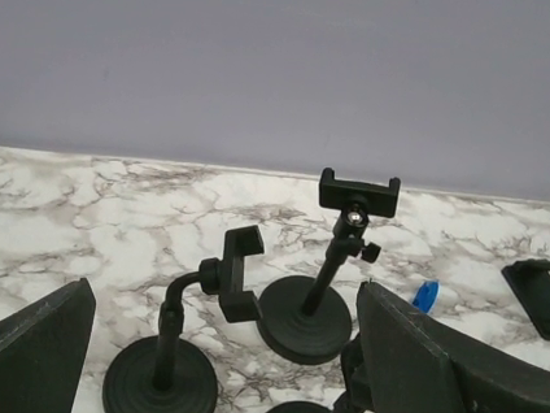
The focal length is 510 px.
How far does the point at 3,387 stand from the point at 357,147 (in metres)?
0.692

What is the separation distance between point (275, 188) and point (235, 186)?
0.059m

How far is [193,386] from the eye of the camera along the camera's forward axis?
0.486m

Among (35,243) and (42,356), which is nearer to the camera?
(42,356)

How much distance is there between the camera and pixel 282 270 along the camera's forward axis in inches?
24.92

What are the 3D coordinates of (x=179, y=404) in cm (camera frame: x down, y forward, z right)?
(18.8, 47.0, -9.1)

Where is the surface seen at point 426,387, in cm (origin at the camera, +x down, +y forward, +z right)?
(3.4, 9.5, 2.8)

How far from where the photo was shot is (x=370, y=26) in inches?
24.38

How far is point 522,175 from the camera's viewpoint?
827 mm

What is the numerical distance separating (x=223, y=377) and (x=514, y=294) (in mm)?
421

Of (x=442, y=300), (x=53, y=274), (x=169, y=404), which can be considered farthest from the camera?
(x=442, y=300)

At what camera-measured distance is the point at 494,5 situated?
61.5 cm

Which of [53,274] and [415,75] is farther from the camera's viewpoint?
[415,75]

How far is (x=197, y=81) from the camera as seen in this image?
2.125ft

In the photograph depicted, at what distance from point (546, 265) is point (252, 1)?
50.3cm

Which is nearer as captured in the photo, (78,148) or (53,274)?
(53,274)

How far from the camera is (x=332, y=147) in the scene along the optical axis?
29.40 inches

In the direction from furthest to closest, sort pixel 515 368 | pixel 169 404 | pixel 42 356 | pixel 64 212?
pixel 64 212, pixel 169 404, pixel 42 356, pixel 515 368

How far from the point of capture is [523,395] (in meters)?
0.069

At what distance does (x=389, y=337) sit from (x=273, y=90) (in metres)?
0.580

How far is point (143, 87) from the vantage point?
2.122 ft

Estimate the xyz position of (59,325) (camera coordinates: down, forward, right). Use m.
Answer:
(0.029, 0.118, -0.052)

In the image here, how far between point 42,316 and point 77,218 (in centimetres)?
54.2
